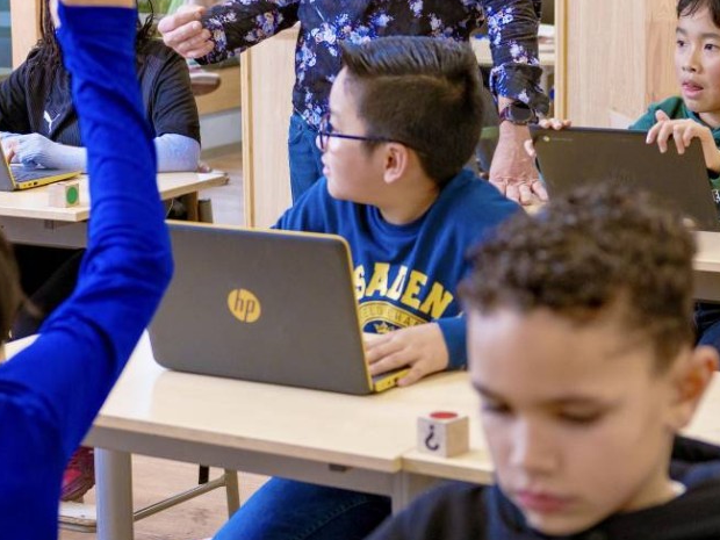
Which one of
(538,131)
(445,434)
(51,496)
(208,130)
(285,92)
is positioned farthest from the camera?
(208,130)

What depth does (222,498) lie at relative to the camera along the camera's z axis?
3.92m

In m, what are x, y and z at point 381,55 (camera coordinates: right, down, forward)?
(0.03, -0.27, 2.42)

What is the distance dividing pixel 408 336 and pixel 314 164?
1.31 m

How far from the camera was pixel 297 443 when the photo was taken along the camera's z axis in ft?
6.65

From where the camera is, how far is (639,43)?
490 cm

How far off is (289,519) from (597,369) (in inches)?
46.3

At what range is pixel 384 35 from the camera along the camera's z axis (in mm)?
3500

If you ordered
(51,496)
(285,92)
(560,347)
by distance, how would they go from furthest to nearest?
(285,92) → (51,496) → (560,347)

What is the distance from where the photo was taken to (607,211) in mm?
1320

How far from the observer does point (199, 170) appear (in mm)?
4100

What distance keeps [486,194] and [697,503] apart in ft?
3.67

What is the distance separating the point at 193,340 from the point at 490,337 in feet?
3.49

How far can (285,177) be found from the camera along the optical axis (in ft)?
17.9

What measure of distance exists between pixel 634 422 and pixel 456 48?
1.26 metres

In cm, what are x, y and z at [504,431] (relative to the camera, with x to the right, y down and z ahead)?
(9, 11, 129)

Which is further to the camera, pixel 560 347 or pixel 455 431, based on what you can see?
pixel 455 431

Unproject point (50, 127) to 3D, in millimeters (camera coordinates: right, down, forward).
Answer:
(-670, -309, 4148)

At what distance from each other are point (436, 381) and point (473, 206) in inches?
9.2

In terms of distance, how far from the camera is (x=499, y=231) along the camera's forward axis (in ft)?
4.43

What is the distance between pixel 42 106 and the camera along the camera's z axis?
417 centimetres

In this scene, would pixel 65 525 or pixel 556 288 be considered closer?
pixel 556 288

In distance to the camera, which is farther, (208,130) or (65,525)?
(208,130)
